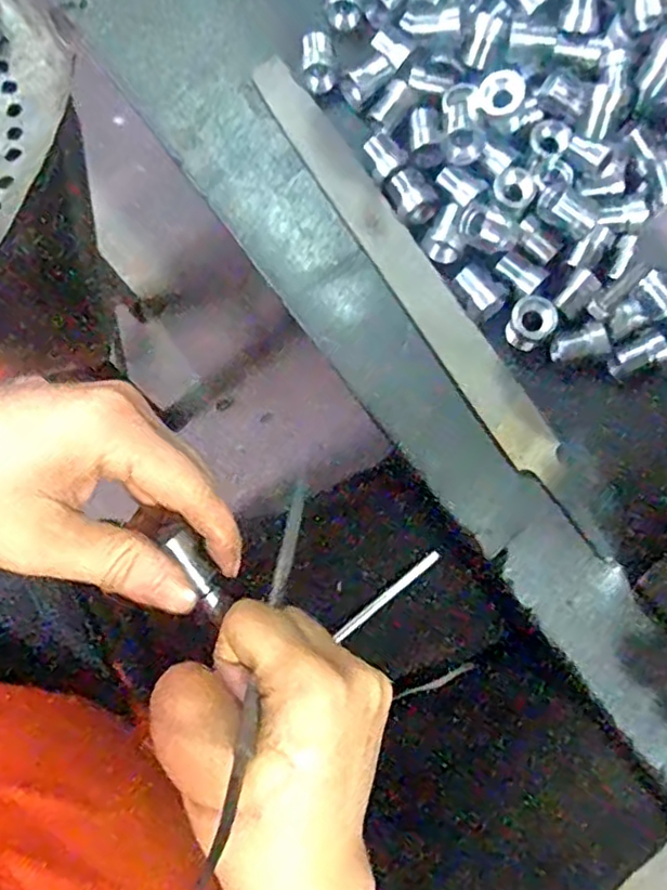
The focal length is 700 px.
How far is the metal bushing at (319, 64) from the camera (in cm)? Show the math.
Edges: (311, 31), (322, 97)
Physical size ≈ 3.4 cm
Size in the image = √((322 - 311)² + (97 - 31)²) = 67 px
Distance = focal length × physical size / size in the image = 700 × 3.4 / 67 = 35.5 cm
